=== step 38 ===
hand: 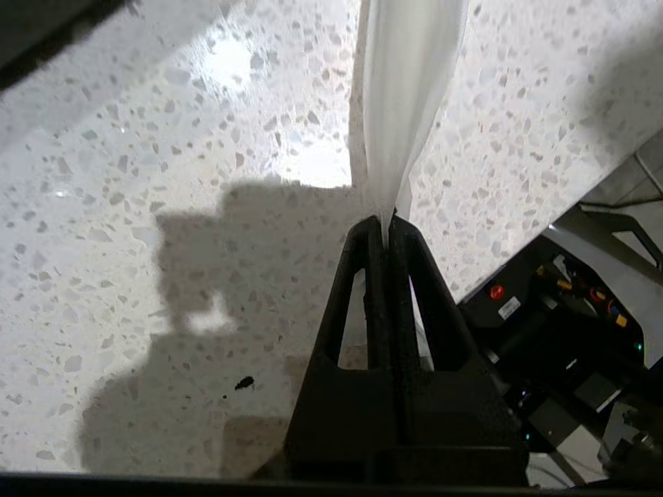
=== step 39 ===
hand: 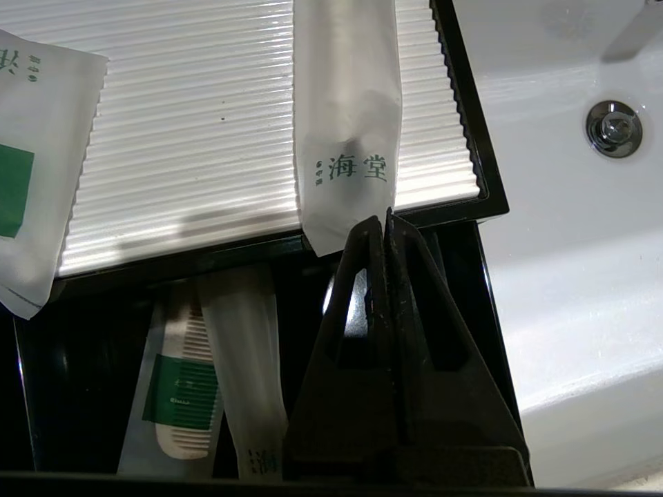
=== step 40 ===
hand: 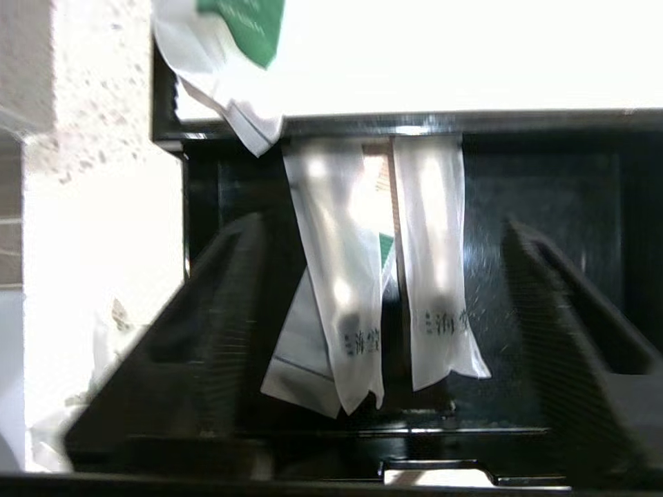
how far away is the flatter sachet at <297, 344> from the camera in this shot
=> 0.222 metres
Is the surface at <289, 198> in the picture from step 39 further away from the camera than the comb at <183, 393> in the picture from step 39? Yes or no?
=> No
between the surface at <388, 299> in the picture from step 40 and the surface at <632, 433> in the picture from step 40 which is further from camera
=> The surface at <388, 299> in the picture from step 40
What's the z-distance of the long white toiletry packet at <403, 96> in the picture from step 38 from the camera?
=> 0.145 metres
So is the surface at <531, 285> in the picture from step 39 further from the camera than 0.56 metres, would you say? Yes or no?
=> No
